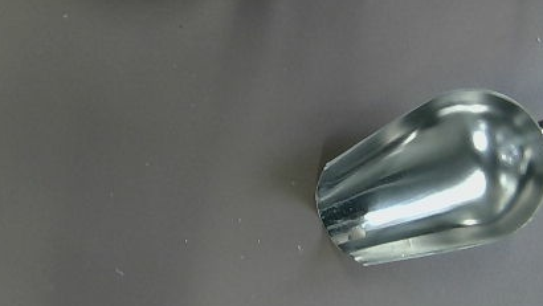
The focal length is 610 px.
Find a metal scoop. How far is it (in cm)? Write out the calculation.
Location: (449, 176)
Endpoints: (468, 90), (534, 210)
Span in the image = sqrt((534 - 468)^2 + (210 - 90)^2) = 137 px
Actual span: about 8.5 cm
Depth = focal length * actual span / span in the image = 610 * 8.5 / 137 = 37.8 cm
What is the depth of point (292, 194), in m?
0.41
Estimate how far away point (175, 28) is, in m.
0.42
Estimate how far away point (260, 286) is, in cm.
40.3
